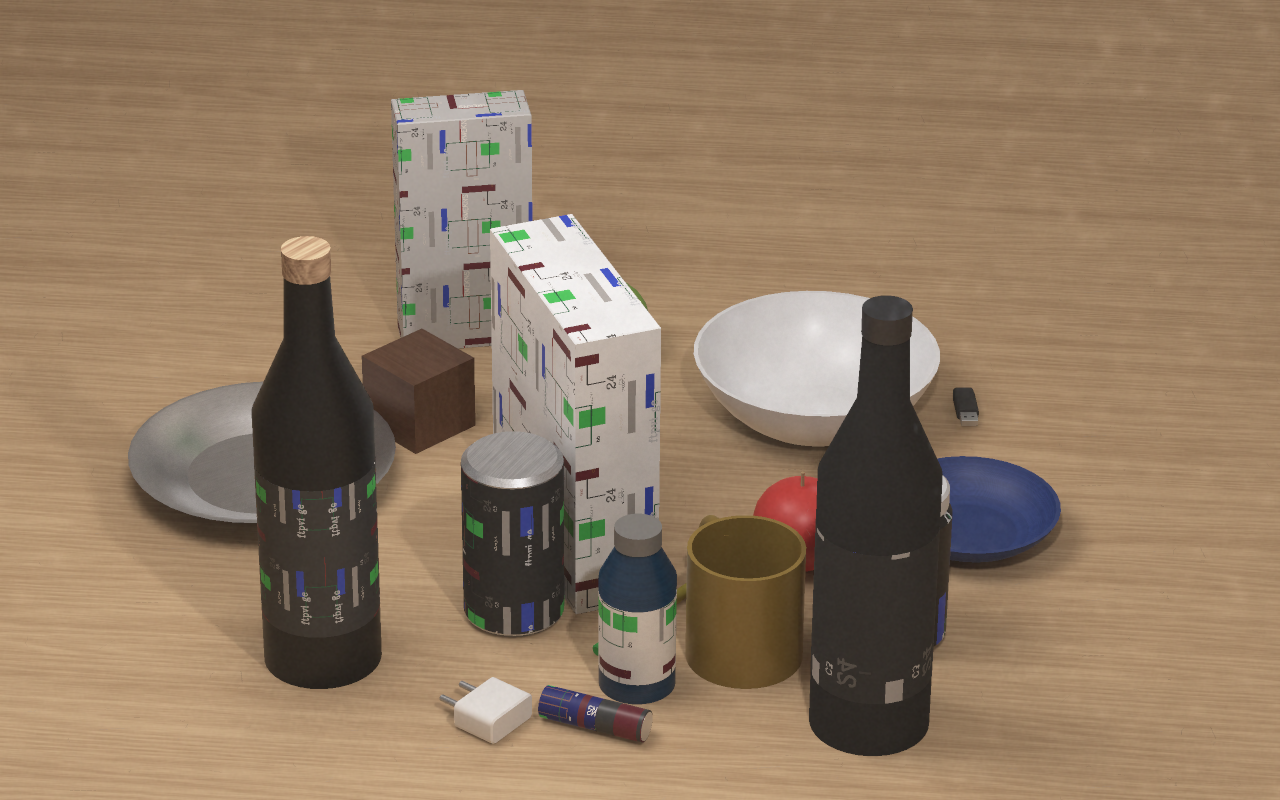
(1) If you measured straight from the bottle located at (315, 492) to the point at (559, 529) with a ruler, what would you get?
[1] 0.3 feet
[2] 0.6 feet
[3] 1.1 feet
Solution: [2] 0.6 feet
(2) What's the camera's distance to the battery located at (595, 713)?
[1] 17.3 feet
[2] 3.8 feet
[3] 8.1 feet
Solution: [3] 8.1 feet
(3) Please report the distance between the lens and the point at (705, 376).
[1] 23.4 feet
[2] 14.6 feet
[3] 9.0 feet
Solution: [3] 9.0 feet
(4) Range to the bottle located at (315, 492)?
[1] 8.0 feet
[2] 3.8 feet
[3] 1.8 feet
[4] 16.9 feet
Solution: [1] 8.0 feet
